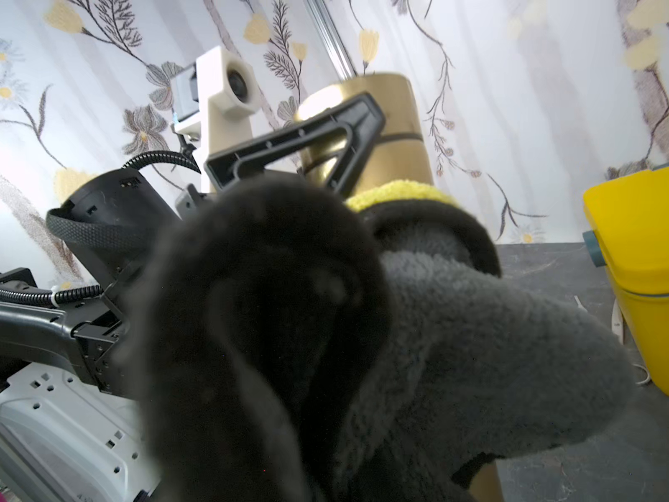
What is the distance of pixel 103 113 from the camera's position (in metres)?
0.571

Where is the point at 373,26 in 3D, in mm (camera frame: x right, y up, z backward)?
(95, 520, -691)

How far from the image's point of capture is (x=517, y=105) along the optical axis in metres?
0.561

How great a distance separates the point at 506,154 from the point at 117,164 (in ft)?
2.757

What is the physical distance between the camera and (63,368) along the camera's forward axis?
240 mm

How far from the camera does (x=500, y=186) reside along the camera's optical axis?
2.177ft

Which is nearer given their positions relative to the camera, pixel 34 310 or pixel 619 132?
pixel 34 310

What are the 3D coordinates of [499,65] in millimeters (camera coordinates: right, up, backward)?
(317, 335, -548)

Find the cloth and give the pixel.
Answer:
[265, 325]

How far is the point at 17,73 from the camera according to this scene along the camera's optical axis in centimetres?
50.5

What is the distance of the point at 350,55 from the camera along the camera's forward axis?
77.7cm

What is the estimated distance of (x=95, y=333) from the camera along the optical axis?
21.6 centimetres

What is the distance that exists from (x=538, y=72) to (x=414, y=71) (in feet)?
0.853

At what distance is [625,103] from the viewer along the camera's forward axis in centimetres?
44.4

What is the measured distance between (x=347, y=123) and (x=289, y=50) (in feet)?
2.529

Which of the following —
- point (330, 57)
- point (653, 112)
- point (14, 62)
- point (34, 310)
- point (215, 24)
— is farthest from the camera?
point (330, 57)

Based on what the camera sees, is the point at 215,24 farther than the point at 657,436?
Yes

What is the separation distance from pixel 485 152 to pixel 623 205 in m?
0.354
